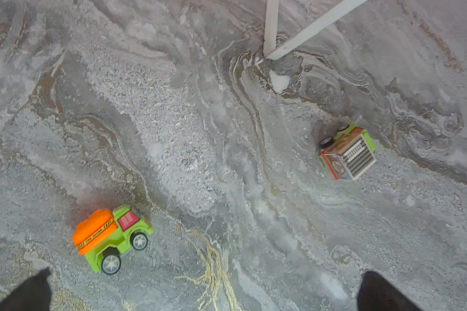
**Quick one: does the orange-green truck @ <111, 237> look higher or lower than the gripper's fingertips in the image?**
Higher.

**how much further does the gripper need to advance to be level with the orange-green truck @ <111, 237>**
9.8 cm.

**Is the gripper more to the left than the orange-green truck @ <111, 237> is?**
No.

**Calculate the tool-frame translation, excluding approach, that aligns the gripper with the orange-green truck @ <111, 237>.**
Left by 6.5 cm / down by 8.7 cm.

